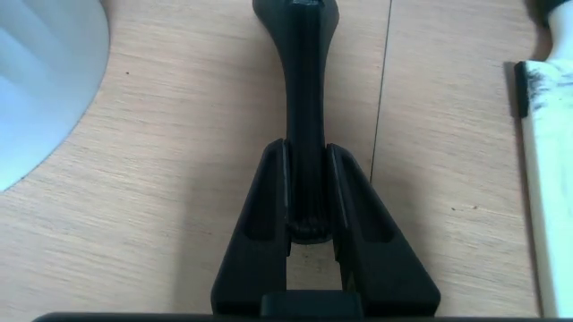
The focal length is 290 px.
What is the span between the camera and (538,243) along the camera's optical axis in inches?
5.36

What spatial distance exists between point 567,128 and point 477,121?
0.120ft

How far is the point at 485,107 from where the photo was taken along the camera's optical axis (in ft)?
0.520

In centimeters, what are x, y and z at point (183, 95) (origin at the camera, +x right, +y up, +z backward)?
(-5.6, 3.6, -16.1)

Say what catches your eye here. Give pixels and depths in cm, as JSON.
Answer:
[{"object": "black utensil", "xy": [300, 62], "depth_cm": 13.7}]

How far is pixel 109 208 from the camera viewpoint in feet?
0.482

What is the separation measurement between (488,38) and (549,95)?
0.046 metres

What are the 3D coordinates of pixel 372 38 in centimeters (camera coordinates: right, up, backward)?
(5.1, 7.0, -16.9)

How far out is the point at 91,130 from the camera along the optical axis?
157mm

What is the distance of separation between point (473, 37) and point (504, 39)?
0.017m

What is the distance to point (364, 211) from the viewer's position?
0.094 metres

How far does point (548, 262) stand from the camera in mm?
130

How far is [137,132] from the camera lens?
158mm

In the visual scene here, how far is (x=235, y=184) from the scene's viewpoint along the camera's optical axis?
152mm

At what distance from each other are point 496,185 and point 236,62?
0.153m
